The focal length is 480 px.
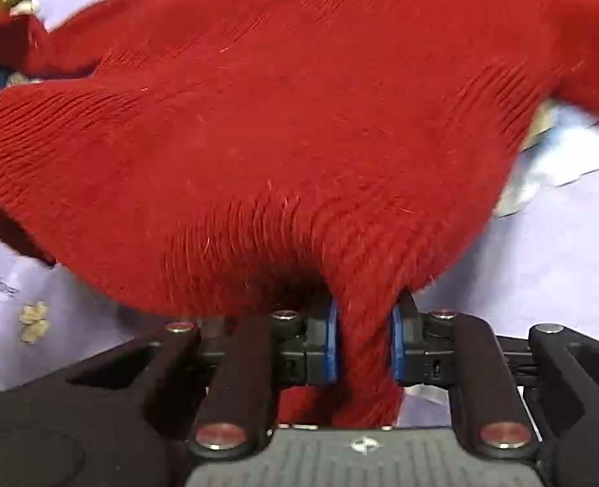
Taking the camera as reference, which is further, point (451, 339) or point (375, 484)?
point (451, 339)

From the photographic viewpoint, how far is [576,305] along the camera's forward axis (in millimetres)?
232

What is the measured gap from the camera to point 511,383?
7.1 centimetres

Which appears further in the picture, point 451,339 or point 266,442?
point 451,339

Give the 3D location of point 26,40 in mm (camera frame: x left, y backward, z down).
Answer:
(379, -550, -254)

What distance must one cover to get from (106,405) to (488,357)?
0.06 metres

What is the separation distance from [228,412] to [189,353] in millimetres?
23

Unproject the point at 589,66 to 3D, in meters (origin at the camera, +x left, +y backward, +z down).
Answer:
(-0.180, -0.253, -0.107)

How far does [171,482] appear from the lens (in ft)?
0.17

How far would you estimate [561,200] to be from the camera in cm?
25.4

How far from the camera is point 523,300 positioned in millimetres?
244

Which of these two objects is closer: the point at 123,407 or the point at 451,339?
the point at 123,407

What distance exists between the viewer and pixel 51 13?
55.6cm

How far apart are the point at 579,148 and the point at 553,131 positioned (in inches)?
0.79

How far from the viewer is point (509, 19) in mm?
266

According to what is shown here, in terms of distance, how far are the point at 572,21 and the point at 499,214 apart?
13.5 centimetres

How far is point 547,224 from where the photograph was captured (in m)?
0.25

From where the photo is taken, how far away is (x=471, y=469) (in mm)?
53

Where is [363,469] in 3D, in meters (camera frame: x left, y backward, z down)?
(-0.007, -0.055, 0.028)

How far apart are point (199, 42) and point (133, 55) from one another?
0.07m

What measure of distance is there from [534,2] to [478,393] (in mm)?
293
